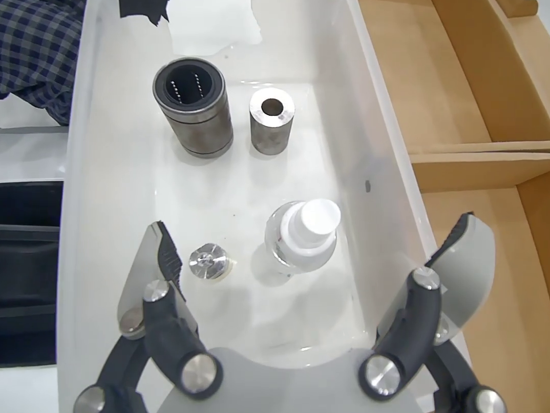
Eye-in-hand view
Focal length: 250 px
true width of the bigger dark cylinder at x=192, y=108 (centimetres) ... 4.9
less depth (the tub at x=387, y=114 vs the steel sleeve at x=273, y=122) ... tub
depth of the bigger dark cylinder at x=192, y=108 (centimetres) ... 17.0
